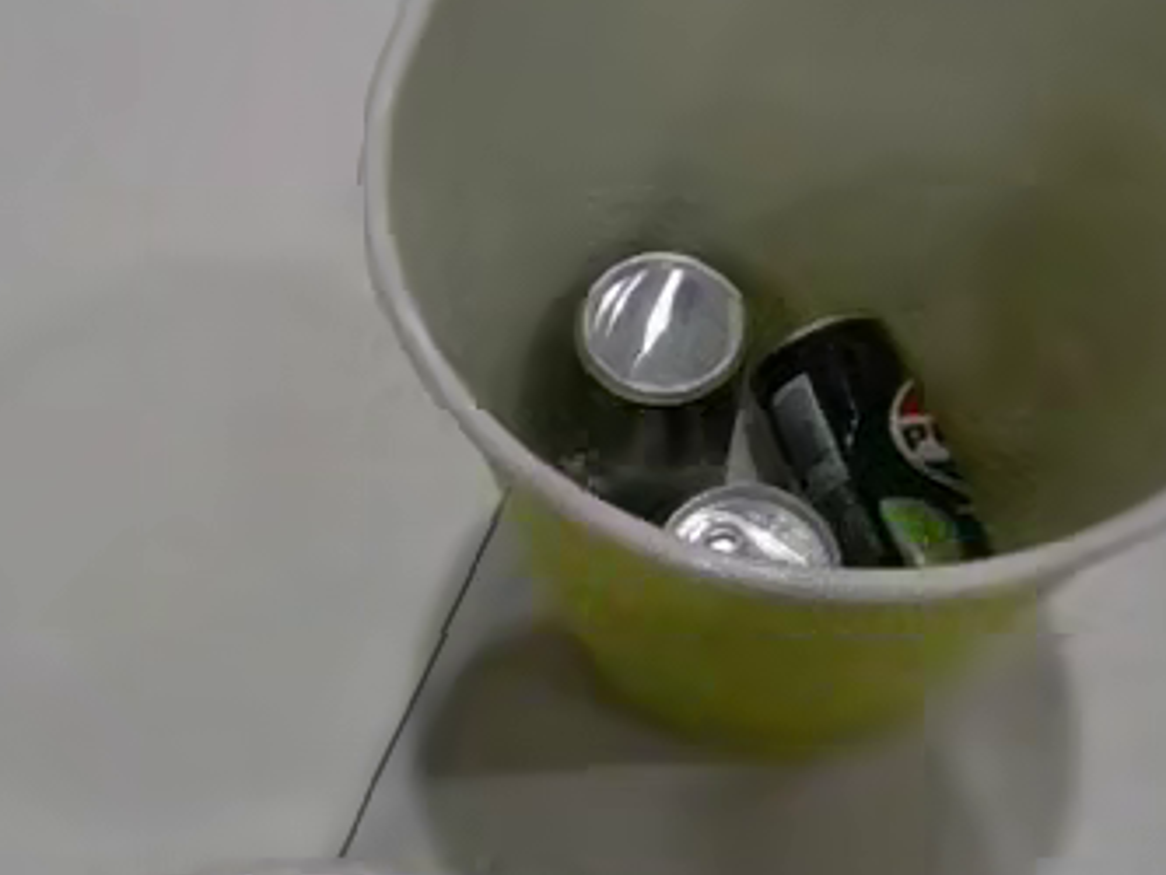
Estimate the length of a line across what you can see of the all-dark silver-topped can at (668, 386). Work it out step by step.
Real size: about 4.5 cm
Edge pixels: (589, 381), (736, 392)
Apparent size = sqrt((736 - 589)^2 + (392 - 381)^2) = 147 px
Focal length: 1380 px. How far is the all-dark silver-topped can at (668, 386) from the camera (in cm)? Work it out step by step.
Distance from the camera = focal length * real size / apparent size = 1380 * 4.5 / 147 = 42.2 cm
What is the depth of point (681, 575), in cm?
27.5
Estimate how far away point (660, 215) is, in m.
0.439
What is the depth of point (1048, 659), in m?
0.481
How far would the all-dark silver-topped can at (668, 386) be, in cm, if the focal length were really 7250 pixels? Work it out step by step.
Distance from the camera = focal length * real size / apparent size = 7250 * 4.5 / 147 = 221.9 cm
